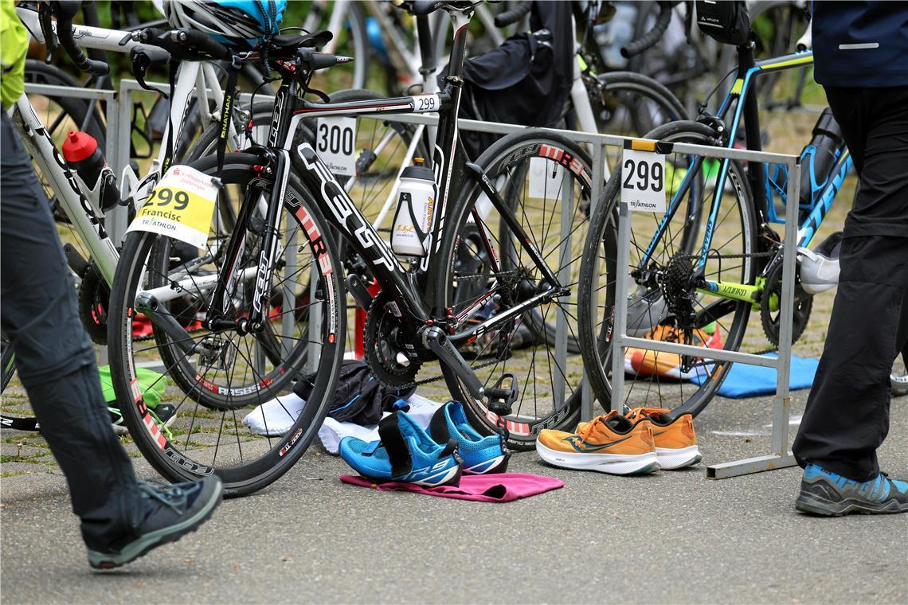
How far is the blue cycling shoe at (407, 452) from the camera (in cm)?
804.7
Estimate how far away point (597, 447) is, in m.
8.633
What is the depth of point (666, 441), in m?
8.742
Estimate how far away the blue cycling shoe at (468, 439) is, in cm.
835.9
